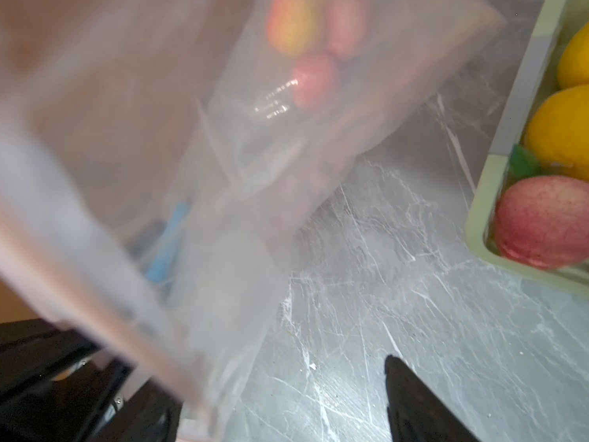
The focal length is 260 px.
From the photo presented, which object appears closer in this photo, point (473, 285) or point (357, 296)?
point (473, 285)

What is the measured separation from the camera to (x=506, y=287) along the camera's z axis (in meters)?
0.229

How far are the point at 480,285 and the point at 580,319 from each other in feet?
0.200

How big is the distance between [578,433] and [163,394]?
0.278 meters

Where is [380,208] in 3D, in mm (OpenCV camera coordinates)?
(93, -13, 294)

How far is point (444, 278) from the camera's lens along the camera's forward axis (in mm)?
251

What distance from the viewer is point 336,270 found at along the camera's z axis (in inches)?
11.95

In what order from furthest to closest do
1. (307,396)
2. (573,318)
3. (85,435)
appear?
(307,396) > (573,318) > (85,435)

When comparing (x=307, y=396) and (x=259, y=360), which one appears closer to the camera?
(x=307, y=396)

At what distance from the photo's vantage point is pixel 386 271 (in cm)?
27.7

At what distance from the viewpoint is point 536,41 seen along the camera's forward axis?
183mm

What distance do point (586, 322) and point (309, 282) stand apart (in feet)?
0.744

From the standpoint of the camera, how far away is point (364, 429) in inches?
10.11

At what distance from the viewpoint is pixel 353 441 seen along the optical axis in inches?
10.20

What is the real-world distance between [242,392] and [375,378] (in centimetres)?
16.9

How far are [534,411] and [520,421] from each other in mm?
12

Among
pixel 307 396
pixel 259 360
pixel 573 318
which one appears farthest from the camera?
pixel 259 360

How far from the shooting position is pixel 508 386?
0.706 feet

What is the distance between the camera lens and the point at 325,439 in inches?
10.69

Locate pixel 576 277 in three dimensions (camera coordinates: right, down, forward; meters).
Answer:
(0.211, 0.040, 0.208)

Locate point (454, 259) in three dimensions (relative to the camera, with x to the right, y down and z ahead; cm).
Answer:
(14.6, 3.4, 25.0)

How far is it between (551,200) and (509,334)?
108mm

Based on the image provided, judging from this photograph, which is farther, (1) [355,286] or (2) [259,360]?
(2) [259,360]
